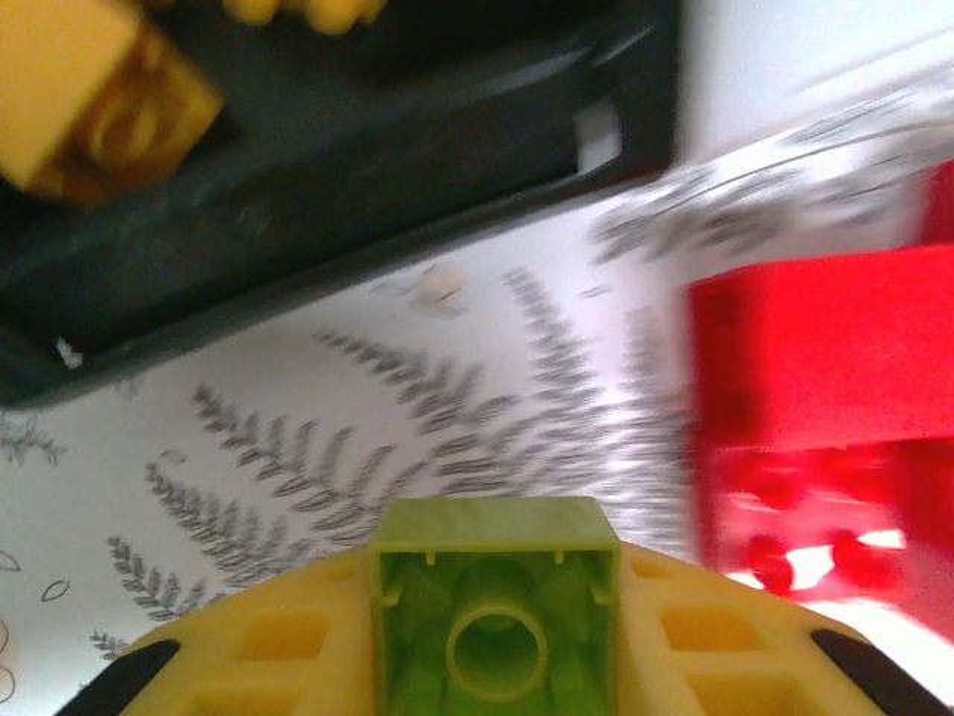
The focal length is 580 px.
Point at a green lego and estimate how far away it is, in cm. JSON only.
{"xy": [495, 589], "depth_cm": 7.6}
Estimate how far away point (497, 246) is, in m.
0.124
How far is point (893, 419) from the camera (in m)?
0.094
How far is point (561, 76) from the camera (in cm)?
7.9
